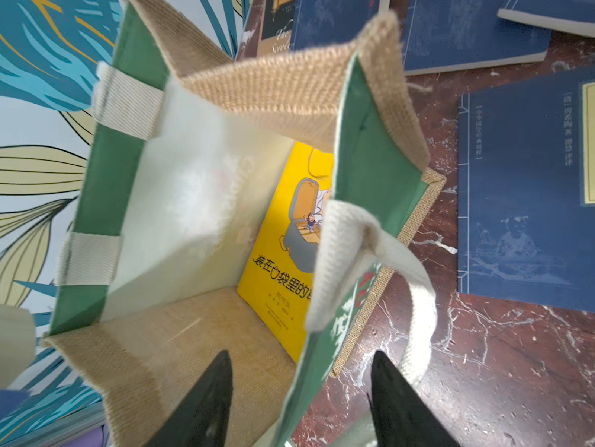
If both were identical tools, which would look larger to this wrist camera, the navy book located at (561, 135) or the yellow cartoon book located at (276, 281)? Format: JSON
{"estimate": "the navy book"}

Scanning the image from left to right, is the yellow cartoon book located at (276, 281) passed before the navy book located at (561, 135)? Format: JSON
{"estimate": "yes"}

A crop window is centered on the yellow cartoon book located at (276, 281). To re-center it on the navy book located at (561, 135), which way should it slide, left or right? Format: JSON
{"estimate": "right"}

